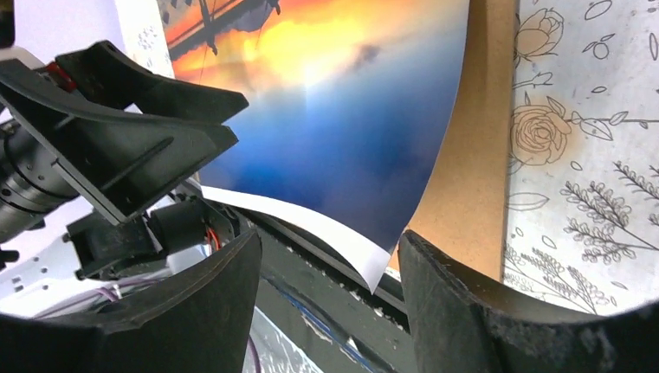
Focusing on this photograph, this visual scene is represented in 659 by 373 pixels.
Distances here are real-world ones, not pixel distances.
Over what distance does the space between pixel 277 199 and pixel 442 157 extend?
0.582 ft

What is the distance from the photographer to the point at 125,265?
416 millimetres

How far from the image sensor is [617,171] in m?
0.138

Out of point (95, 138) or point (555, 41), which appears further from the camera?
point (95, 138)

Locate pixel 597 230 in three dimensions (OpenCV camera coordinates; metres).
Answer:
(0.108, 0.018, 0.148)

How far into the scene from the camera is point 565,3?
137mm

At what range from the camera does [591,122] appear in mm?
140

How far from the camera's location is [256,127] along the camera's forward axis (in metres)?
0.336

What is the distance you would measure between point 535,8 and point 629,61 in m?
0.039

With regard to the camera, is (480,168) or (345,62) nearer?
(480,168)

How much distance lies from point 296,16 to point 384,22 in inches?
3.08

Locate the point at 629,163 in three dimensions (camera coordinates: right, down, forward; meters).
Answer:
(0.109, -0.008, 0.134)

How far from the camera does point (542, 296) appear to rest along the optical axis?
17.3 centimetres

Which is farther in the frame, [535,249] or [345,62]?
[345,62]

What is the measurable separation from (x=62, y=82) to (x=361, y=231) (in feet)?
0.733

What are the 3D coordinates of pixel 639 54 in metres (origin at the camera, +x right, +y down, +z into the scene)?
(0.104, -0.044, 0.125)

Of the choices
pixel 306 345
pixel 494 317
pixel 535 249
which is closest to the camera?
pixel 494 317

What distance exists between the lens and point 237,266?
0.366ft

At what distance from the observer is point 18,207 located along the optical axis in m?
0.254

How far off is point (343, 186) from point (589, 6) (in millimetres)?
164

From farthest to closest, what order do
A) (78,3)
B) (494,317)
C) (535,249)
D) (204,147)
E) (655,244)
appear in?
(78,3) → (204,147) → (535,249) → (655,244) → (494,317)

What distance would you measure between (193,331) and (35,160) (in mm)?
232

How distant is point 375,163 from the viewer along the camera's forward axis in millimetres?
231
